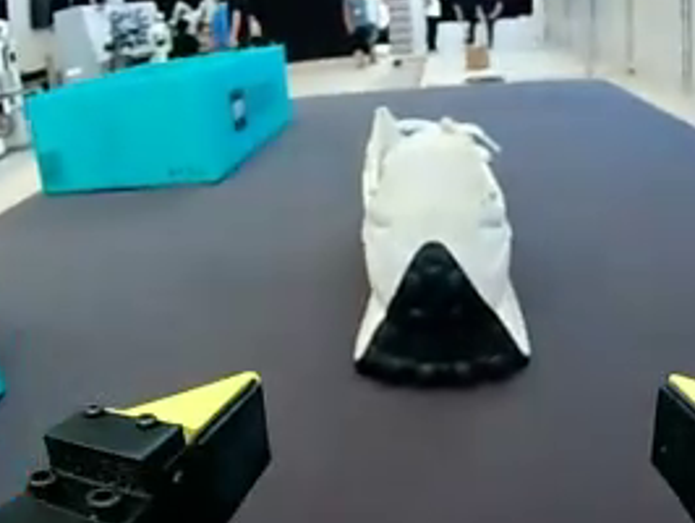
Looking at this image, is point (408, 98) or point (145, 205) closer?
point (145, 205)

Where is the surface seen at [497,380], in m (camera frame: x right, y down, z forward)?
(0.075, 0.063, 0.274)

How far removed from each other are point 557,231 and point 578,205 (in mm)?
67

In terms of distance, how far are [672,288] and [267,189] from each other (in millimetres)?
441

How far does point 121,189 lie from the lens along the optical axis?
693 millimetres

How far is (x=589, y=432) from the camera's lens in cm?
22.6

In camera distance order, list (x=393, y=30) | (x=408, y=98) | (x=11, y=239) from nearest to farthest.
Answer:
1. (x=11, y=239)
2. (x=408, y=98)
3. (x=393, y=30)

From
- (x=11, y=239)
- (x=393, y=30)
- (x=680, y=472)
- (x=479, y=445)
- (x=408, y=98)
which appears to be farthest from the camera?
(x=393, y=30)

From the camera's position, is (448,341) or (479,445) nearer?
(479,445)

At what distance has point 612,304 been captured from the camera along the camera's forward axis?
31.5 centimetres

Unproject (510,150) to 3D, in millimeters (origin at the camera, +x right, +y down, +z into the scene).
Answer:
(202, -137, 655)

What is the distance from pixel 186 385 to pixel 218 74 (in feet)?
1.540

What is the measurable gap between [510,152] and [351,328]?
1.315ft

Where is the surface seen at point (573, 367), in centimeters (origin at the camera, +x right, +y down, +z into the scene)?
(11.5, 5.9, 27.0)

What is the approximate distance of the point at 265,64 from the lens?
83.0 centimetres

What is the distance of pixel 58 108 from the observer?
0.662 m

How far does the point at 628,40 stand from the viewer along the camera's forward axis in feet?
15.368

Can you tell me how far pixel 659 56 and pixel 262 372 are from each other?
17.445 ft

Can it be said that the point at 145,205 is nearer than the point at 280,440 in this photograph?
No

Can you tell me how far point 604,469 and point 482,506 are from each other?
0.178 feet

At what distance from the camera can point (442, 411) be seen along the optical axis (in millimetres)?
260

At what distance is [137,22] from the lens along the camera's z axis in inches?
257.00

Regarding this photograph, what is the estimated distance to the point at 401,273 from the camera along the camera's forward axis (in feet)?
0.841
